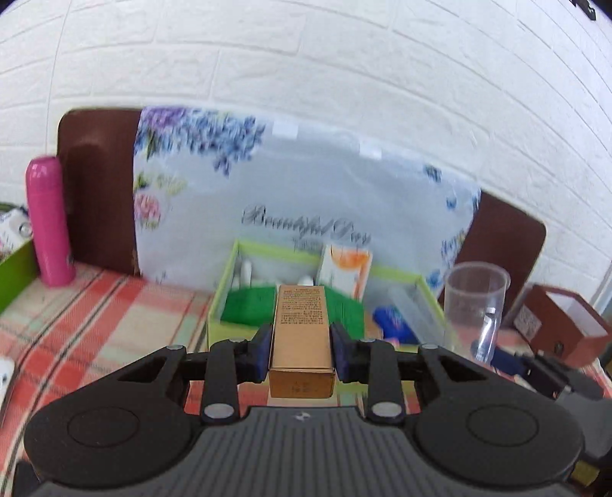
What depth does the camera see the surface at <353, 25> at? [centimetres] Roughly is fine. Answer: about 26 cm
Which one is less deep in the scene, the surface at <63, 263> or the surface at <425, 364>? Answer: the surface at <425, 364>
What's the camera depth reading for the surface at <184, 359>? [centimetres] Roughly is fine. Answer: about 9 cm
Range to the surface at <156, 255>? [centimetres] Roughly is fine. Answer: about 38 cm
